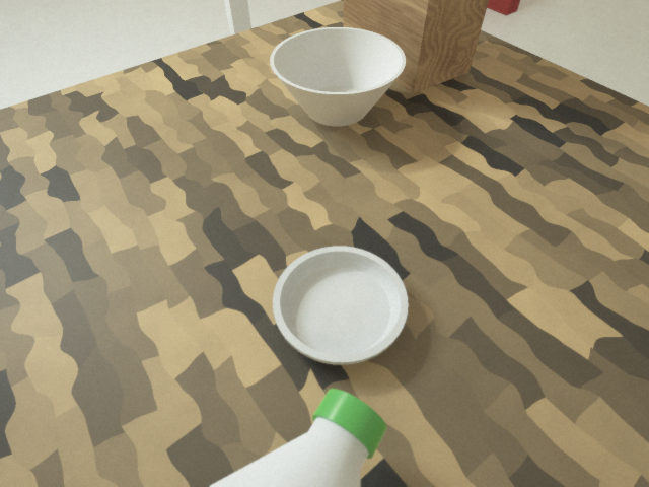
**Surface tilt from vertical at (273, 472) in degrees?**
49°

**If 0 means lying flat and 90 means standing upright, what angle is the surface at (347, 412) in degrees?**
4°

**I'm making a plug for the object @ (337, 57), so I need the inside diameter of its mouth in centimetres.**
10.9 cm

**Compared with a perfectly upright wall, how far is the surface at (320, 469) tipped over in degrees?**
60°

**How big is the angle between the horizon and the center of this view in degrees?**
51°

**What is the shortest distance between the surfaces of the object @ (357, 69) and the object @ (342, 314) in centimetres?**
12.5 cm

